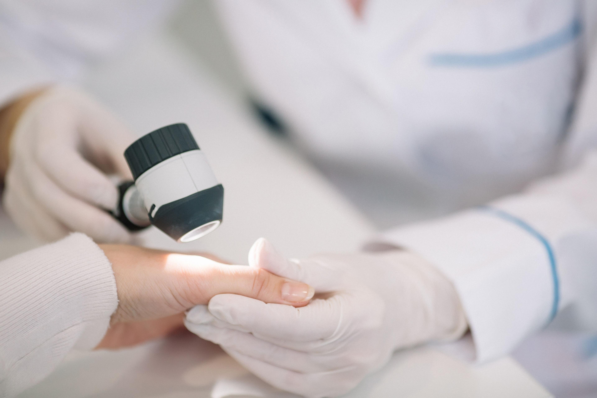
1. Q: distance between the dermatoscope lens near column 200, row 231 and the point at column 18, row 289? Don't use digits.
Ten centimetres.
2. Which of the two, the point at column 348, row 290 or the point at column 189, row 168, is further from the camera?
The point at column 348, row 290.
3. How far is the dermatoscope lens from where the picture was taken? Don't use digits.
Twenty-nine centimetres.
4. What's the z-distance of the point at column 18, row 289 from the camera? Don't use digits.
Twenty-eight centimetres.
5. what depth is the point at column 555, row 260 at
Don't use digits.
Thirty-eight centimetres.
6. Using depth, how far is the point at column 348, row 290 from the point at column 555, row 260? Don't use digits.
Seventeen centimetres.
